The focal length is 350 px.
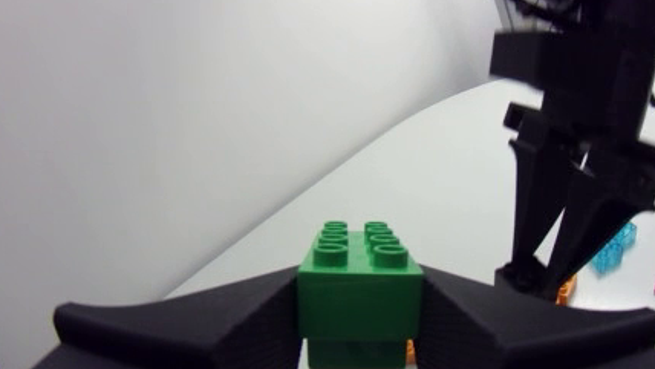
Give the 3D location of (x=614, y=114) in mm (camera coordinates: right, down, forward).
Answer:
(136, -34, 122)

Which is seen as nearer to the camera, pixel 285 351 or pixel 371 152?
pixel 285 351

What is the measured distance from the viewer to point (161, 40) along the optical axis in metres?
0.554

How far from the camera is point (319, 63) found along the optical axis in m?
0.752

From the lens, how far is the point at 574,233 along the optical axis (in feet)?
0.458

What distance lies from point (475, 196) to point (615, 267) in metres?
0.245

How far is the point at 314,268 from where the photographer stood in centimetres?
9.0

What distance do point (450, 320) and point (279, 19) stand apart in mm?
737

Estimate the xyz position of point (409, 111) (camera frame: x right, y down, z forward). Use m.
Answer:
(0.227, -0.205, 0.937)

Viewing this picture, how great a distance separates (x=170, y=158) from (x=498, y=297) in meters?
0.636

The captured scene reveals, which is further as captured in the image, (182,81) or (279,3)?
(279,3)

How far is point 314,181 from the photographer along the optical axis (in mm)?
792

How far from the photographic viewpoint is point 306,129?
0.760 metres

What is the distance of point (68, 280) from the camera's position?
1.638 feet

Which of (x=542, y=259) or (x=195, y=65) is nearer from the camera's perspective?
(x=542, y=259)

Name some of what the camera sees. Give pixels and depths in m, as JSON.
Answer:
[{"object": "dark green brick", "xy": [360, 280], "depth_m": 0.086}]

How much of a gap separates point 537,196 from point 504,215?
262 mm

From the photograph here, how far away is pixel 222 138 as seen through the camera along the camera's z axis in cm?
65.6
